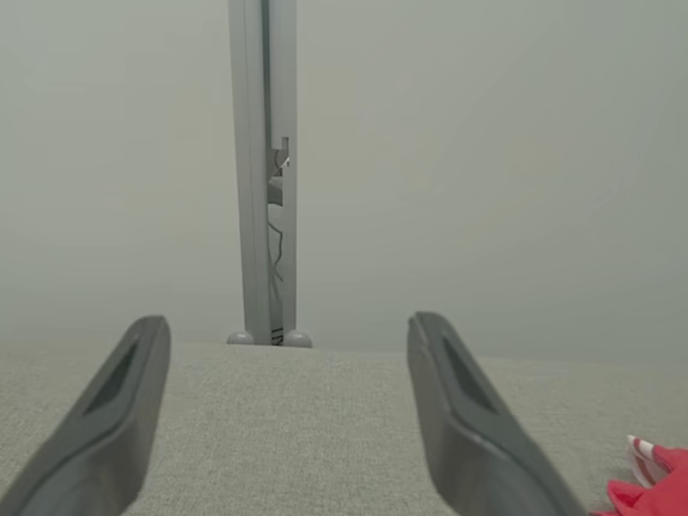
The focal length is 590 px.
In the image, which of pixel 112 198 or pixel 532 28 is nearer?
pixel 532 28

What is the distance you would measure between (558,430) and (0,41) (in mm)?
725

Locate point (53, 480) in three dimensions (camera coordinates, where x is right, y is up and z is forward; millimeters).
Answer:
(-35, -27, 68)

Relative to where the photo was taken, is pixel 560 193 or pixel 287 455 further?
pixel 560 193

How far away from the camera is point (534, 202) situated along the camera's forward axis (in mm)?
730

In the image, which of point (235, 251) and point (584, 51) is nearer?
point (584, 51)

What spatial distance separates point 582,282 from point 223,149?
468 mm

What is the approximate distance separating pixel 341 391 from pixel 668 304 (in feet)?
1.695

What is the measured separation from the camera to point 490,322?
791 millimetres

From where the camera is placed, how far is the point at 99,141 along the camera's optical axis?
71.7 centimetres

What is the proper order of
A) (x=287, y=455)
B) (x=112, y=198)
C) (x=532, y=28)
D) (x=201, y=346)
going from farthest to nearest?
1. (x=112, y=198)
2. (x=532, y=28)
3. (x=201, y=346)
4. (x=287, y=455)

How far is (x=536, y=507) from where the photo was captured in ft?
0.235

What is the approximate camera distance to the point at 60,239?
76.9 cm

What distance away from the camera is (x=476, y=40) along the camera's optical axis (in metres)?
0.668

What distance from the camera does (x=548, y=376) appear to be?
482mm

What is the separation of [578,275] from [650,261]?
3.22 inches

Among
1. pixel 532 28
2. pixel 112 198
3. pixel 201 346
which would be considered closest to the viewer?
pixel 201 346

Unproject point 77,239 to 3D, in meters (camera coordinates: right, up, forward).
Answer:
(-0.360, 0.024, 0.768)

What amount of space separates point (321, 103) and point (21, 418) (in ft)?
1.566

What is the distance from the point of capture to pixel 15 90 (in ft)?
2.286

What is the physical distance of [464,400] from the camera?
0.088 metres

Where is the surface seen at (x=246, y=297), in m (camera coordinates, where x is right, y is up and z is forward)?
(-0.133, -0.053, 0.793)

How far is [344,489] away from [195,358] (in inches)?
7.63
